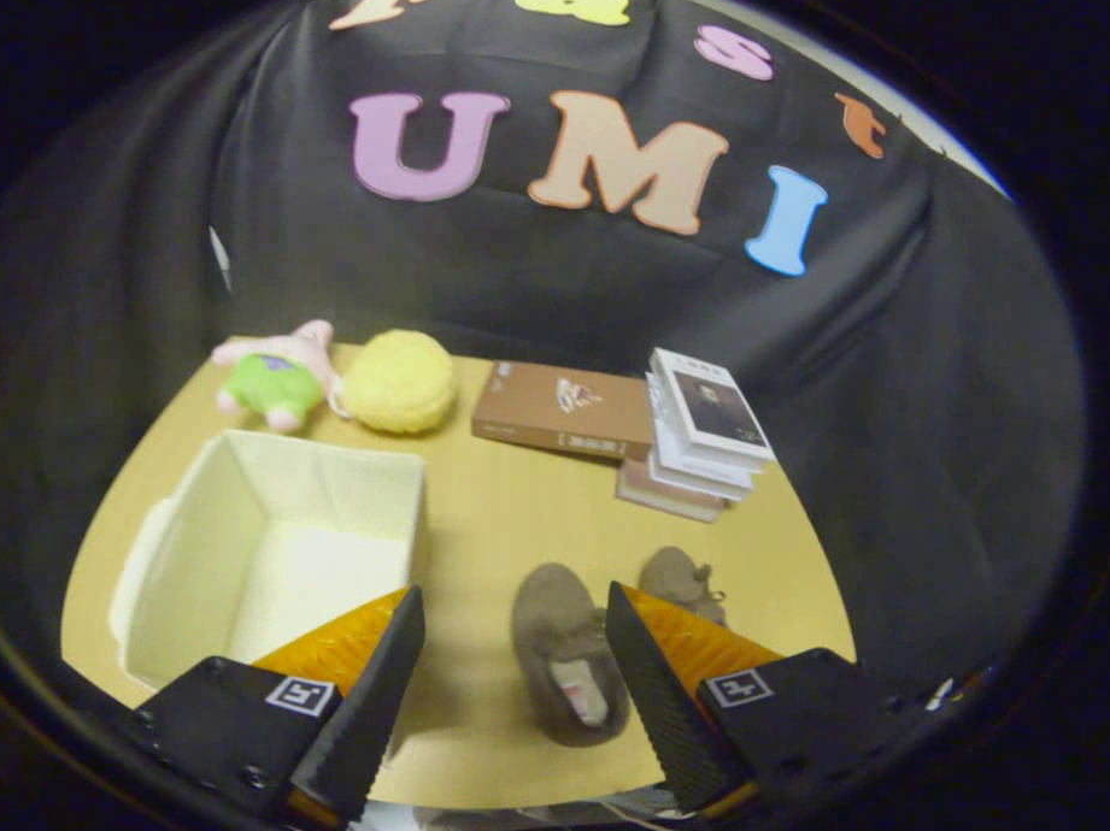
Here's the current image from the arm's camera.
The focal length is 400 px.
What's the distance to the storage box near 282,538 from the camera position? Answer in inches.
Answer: Approx. 14.5 in
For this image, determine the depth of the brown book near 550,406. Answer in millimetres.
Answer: Approx. 597 mm
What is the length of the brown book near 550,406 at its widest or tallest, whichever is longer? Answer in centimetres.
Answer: Approx. 26.7 cm
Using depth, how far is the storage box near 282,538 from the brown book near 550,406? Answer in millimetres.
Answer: Approx. 426 mm
